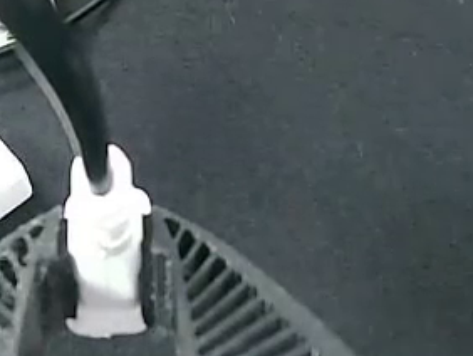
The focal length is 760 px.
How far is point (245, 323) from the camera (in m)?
0.101
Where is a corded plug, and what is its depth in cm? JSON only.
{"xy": [104, 281], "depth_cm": 12.4}
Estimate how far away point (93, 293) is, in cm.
12.6
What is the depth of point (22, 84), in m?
0.320
